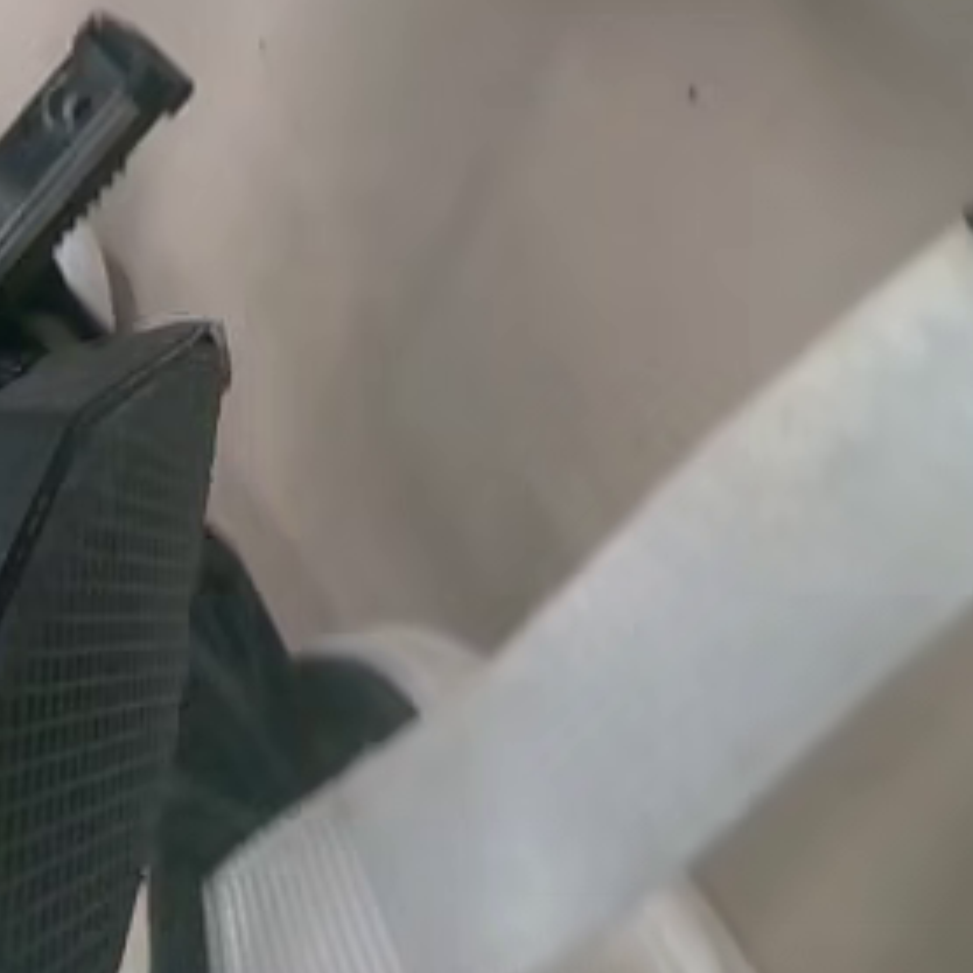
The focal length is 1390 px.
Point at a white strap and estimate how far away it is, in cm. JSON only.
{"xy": [901, 470], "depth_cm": 11.5}
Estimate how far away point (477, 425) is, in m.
0.180
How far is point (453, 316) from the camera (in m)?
0.189
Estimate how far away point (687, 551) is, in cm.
12.6
